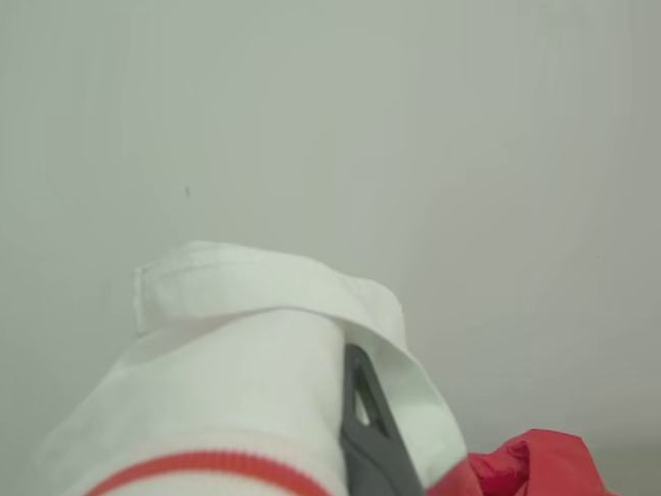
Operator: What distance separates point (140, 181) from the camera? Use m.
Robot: 0.545
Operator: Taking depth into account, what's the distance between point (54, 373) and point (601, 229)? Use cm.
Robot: 71.4
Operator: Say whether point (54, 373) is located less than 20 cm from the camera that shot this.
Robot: nope
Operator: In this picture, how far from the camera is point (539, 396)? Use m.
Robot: 0.702
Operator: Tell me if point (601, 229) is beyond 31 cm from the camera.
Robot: yep
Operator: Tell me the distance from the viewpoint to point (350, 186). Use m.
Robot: 0.599
